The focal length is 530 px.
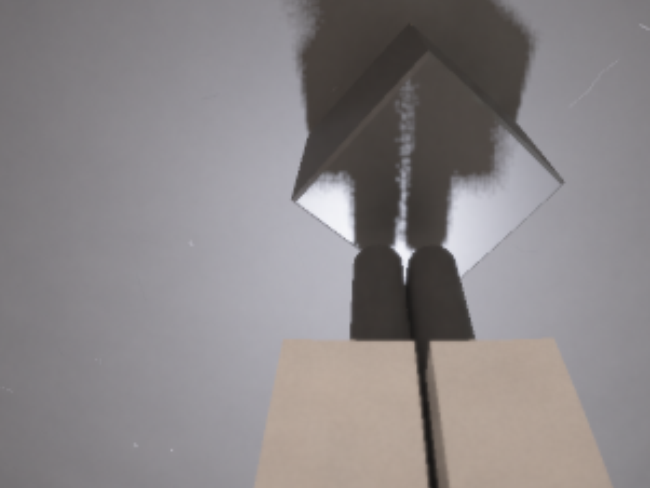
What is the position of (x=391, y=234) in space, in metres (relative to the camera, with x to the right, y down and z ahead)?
(0.018, -0.003, 0.145)

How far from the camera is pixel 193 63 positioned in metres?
0.175

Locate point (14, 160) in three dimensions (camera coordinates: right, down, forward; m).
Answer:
(-0.134, -0.033, 0.199)

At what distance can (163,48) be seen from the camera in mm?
173

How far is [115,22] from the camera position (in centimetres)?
16.8

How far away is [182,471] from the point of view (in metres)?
0.304

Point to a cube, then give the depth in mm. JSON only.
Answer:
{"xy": [422, 160], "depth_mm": 133}

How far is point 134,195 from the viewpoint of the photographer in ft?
0.669

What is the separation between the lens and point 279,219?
20.6cm

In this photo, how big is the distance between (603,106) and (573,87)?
0.050ft

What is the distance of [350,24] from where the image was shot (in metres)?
0.165

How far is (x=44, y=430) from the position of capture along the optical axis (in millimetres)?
298
